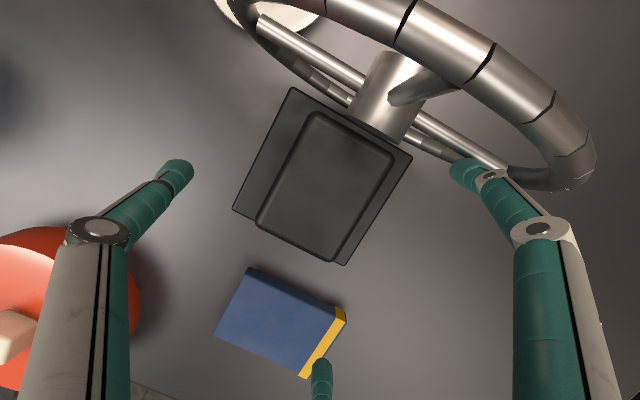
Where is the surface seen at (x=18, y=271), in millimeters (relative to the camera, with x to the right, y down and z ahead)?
(-291, 69, 260)

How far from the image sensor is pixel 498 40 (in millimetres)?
252

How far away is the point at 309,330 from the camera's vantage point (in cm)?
31.0

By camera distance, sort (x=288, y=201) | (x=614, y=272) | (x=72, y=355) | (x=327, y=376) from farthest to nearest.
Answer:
(x=614, y=272)
(x=288, y=201)
(x=327, y=376)
(x=72, y=355)

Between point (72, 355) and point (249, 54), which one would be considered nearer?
point (72, 355)

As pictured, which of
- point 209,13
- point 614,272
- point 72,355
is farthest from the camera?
point 614,272

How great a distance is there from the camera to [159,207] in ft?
0.36

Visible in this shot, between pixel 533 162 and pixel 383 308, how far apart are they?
0.748 feet

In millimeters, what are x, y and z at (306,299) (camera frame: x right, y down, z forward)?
(-15, 113, 307)

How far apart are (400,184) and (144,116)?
0.27 metres

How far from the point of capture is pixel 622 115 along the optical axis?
0.27m

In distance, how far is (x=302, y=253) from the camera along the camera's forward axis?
0.31 meters

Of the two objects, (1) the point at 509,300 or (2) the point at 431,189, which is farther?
(1) the point at 509,300

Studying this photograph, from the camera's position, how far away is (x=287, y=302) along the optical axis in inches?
11.83

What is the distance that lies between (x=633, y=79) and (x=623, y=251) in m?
0.18

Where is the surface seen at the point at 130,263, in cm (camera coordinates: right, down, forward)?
(-21.8, 7.3, 31.1)

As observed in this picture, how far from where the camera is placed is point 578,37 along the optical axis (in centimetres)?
25.1

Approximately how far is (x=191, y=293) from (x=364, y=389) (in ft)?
0.84

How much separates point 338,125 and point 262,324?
23.7 centimetres

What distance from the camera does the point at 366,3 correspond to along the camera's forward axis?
6.4 cm

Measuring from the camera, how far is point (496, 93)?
2.58 inches

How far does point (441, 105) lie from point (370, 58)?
0.08 metres

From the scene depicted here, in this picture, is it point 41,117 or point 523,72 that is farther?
point 41,117
